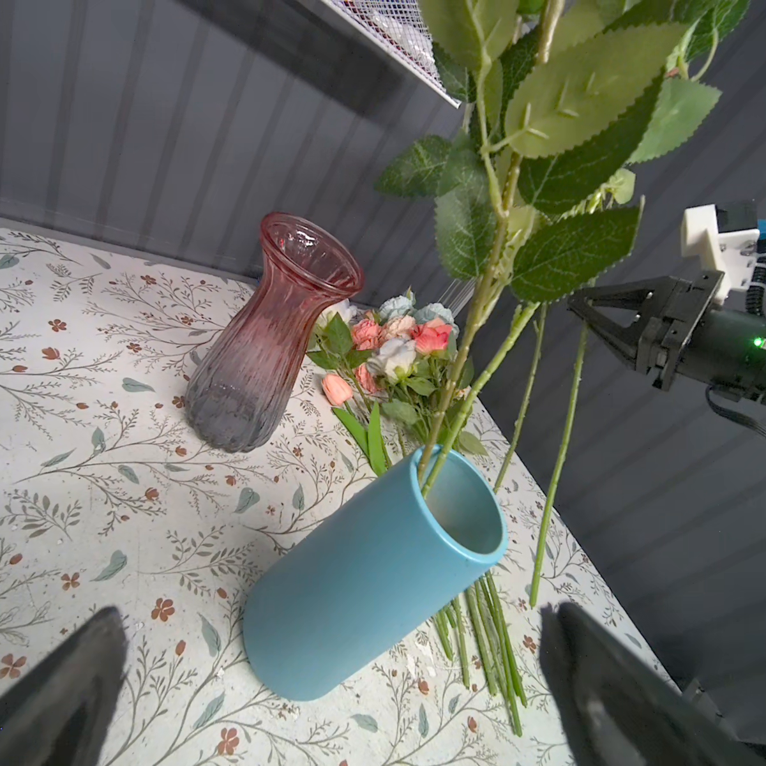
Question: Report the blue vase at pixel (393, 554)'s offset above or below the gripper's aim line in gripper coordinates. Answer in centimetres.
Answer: 9.7 centimetres down.

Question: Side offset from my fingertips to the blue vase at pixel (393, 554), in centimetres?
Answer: 3.3 centimetres to the right.

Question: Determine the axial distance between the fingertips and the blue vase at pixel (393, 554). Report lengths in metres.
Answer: 0.111 metres.

